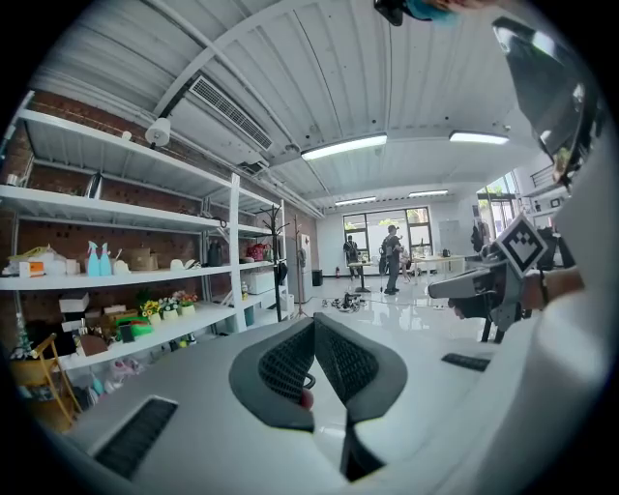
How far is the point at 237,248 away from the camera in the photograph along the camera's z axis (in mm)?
1374

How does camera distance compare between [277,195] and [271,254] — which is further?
[277,195]

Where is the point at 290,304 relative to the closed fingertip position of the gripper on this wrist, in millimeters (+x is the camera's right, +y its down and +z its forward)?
(-372, 883, 2216)

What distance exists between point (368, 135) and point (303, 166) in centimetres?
159.4

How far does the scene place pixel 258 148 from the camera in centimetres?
175.0

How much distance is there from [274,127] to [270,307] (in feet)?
10.102

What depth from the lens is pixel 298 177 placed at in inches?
125.56

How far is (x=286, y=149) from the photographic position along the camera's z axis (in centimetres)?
168.9

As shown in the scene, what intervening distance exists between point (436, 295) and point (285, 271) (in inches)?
63.68

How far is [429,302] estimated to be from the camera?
225.0cm

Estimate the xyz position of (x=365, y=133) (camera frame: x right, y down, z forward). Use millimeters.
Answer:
(817, -1780, 1861)

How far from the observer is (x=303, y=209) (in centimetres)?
450.8

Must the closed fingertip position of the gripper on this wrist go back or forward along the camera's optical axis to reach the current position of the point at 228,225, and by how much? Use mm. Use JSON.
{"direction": "forward", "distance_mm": 1168}

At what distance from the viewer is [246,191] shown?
1520 millimetres

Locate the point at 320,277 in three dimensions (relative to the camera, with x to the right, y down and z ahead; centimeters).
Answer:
(27.0, 100.4, 479.8)

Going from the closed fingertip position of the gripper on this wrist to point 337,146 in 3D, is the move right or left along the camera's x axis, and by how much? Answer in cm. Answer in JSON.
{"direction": "right", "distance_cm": 31.4}

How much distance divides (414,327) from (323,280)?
3873 mm

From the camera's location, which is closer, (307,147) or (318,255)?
(307,147)

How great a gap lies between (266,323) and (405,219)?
5.839 m

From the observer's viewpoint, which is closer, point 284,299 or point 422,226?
point 284,299

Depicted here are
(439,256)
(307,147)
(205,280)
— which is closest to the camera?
(205,280)

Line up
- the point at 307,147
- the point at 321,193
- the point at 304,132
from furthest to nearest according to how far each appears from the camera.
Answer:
the point at 321,193, the point at 307,147, the point at 304,132

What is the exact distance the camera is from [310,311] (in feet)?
8.479

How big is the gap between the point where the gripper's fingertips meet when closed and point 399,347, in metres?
1.822

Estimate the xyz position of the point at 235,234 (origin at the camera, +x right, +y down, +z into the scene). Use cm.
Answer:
(-77.0, -13.6, 135.8)

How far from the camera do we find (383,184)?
3513 mm

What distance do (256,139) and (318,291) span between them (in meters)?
3.631
